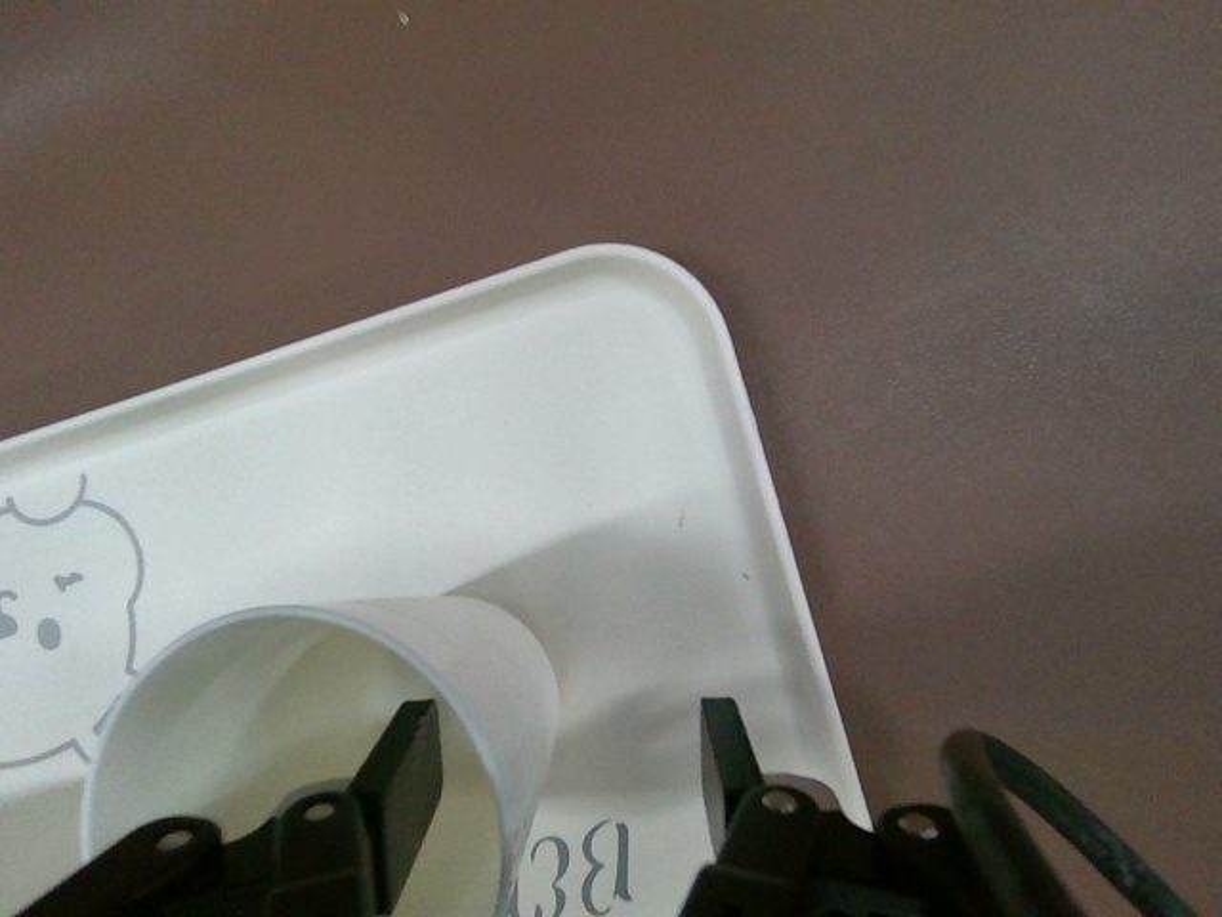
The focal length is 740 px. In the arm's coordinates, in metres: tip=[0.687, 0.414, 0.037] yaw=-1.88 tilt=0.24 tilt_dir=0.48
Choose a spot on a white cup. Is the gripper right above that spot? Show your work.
White cup: at (270, 702)
Spot straight below the gripper: (566, 730)
Gap right in the picture ~ -0.068 m
Gap up in the picture ~ 0.006 m
Picture right, in the arm's axes = (cos(yaw), sin(yaw)) = (cos(-1.88), sin(-1.88)) = (-0.304, -0.953)
Picture up, in the arm's axes = (-sin(yaw), cos(yaw)) = (0.953, -0.304)
Move = gap right * picture right + gap up * picture up = -0.068 * (-0.304, -0.953) + 0.006 * (0.953, -0.304) = (0.026, 0.063) m
Goal = tip + move = (0.687, 0.414) + (0.026, 0.063) = (0.713, 0.477) m
Length of the move = sqrt(0.026**2 + 0.063**2) = 0.068 m
Lined up (within 0.02 m)? 0.068 >= 0.02, so no
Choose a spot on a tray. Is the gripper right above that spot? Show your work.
Tray: at (527, 440)
Spot straight below the gripper: (566, 730)
Gap right in the picture ~ -0.018 m
Gap up in the picture ~ 0.068 m
Picture right, in the arm's axes = (cos(yaw), sin(yaw)) = (cos(-1.88), sin(-1.88)) = (-0.304, -0.953)
Picture up, in the arm's axes = (-sin(yaw), cos(yaw)) = (0.953, -0.304)
Move = gap right * picture right + gap up * picture up = -0.018 * (-0.304, -0.953) + 0.068 * (0.953, -0.304) = (0.070, -0.004) m
Goal = tip + move = (0.687, 0.414) + (0.070, -0.004) = (0.757, 0.410) m
Length of the move = sqrt(0.070**2 + (-0.004)**2) = 0.070 m
Lined up (within 0.02 m)? 0.070 >= 0.02, so no
